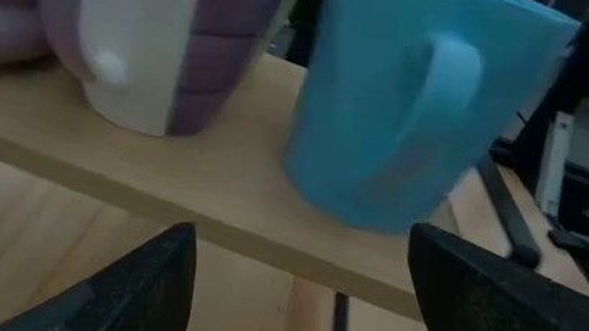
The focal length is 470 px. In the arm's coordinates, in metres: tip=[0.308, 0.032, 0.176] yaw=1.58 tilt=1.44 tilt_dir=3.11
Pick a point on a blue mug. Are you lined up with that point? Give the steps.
Blue mug: at (424, 91)
Going straight down, the gripper lands: below the picture
Offset right in the picture: about 0.021 m
Offset up in the picture: about 0.032 m
Picture right, in the arm's axes = (cos(yaw), sin(yaw)) = (cos(1.58), sin(1.58)) = (-0.009, 1.000)
Picture up, in the arm's axes = (-sin(yaw), cos(yaw)) = (-1.000, -0.009)
Move = offset right * picture right + offset up * picture up = 0.021 * (-0.009, 1.000) + 0.032 * (-1.000, -0.009) = (-0.032, 0.021) m
Target = tip + move = (0.308, 0.032) + (-0.032, 0.021) = (0.276, 0.053) m
Distance to move = sqrt((-0.032)^2 + 0.021^2) = 0.038 m
Lined up (within 0.02 m)? 0.038 >= 0.02, so no
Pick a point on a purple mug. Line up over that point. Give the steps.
Purple mug: at (164, 3)
Going straight down, the gripper lands: below the picture
Offset right in the picture: about -0.056 m
Offset up in the picture: about 0.078 m
Picture right, in the arm's axes = (cos(yaw), sin(yaw)) = (cos(1.58), sin(1.58)) = (-0.009, 1.000)
Picture up, in the arm's axes = (-sin(yaw), cos(yaw)) = (-1.000, -0.009)
Move = offset right * picture right + offset up * picture up = -0.056 * (-0.009, 1.000) + 0.078 * (-1.000, -0.009) = (-0.077, -0.057) m
Target = tip + move = (0.308, 0.032) + (-0.077, -0.057) = (0.231, -0.025) m
Distance to move = sqrt((-0.077)^2 + (-0.057)^2) = 0.096 m
Lined up already (within 0.02 m)? 0.096 >= 0.02, so no
